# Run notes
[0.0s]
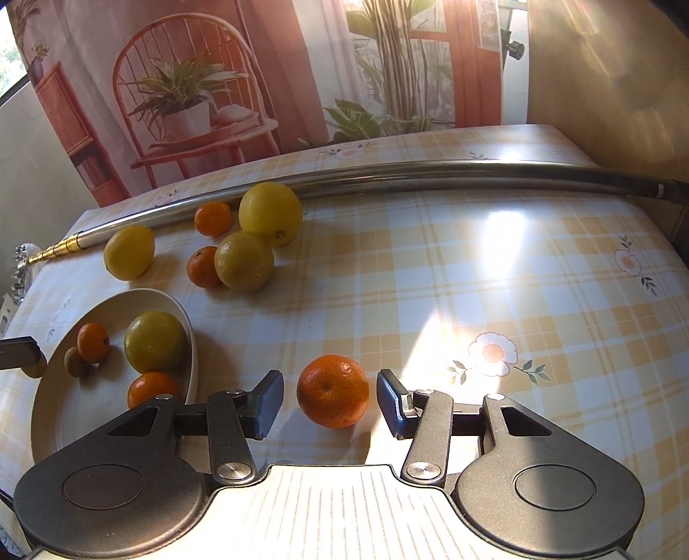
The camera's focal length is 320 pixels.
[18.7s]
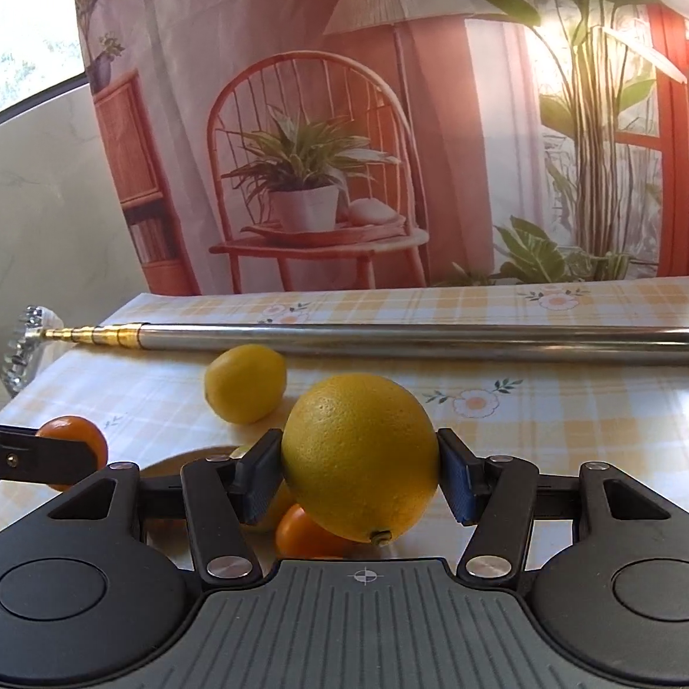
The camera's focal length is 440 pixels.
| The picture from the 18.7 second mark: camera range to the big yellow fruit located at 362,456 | 11 cm |
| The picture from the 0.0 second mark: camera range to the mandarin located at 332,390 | 13 cm |
